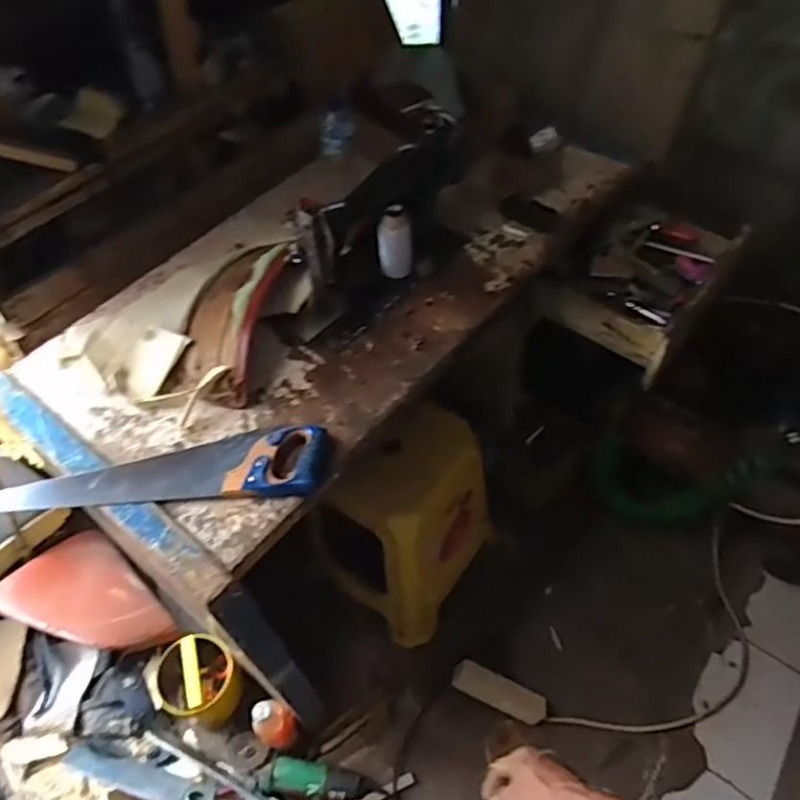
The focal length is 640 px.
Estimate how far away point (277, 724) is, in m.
1.19
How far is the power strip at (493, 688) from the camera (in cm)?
131.8
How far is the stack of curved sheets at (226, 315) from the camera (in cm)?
104.0
